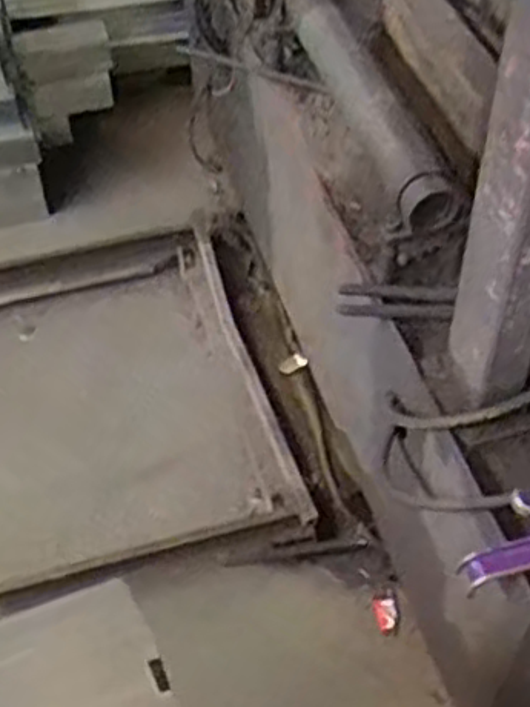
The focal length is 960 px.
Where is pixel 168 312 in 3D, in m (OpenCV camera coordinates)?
(-0.203, -0.085, 2.026)

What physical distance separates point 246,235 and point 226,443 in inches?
22.01

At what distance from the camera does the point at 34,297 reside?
2.093m

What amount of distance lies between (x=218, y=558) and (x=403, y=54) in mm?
904

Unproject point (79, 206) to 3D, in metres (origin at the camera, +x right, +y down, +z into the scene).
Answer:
(-0.428, -0.336, 2.232)

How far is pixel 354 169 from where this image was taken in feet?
5.037

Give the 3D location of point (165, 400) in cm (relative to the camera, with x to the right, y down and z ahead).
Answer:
(-20.1, 9.5, 193.1)

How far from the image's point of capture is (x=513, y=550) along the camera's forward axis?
3.429 ft

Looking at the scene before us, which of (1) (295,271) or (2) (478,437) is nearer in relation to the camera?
(2) (478,437)

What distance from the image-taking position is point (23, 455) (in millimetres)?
1903

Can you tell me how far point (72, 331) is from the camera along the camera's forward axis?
6.628 ft

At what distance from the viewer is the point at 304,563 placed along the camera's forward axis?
1.570 metres

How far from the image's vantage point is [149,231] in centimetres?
218.5

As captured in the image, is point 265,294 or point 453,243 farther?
point 265,294

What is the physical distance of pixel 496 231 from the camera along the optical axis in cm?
101.3

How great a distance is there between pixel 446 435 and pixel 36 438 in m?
1.009

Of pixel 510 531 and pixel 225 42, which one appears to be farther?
pixel 225 42

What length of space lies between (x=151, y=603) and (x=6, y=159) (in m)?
1.116

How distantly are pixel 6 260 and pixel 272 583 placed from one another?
1089mm

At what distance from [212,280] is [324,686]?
0.851 metres

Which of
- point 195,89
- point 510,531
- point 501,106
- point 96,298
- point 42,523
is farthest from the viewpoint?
point 195,89

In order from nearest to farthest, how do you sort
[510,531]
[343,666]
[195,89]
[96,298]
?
[510,531] < [343,666] < [96,298] < [195,89]

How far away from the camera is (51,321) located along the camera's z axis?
203.2cm
